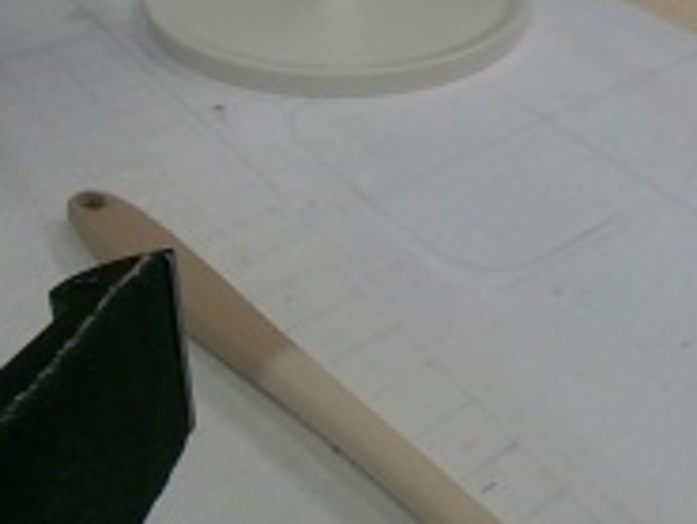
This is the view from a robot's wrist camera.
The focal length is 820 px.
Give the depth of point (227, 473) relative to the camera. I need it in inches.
9.2 inches
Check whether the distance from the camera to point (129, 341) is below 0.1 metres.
Yes
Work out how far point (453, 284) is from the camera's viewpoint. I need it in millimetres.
286 millimetres
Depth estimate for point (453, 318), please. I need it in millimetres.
274 millimetres
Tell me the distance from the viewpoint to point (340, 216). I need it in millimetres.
318 millimetres
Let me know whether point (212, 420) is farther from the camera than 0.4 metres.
No
